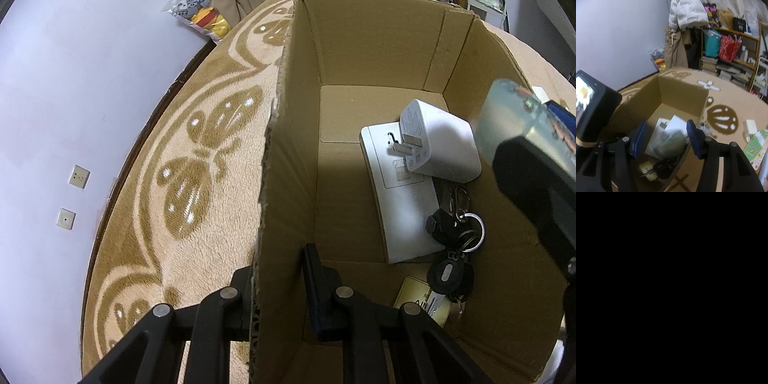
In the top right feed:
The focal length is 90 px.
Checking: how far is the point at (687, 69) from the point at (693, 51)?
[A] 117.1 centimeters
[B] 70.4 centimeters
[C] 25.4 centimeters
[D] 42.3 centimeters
B
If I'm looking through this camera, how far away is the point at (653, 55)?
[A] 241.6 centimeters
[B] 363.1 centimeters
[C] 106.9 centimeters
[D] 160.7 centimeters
C
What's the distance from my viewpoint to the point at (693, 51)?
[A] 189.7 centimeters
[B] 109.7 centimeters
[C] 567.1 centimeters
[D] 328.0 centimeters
B
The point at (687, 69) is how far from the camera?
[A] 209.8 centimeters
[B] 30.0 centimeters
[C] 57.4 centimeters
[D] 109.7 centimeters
C
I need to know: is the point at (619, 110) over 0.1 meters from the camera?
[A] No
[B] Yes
B
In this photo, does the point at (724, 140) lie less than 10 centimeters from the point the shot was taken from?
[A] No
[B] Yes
A
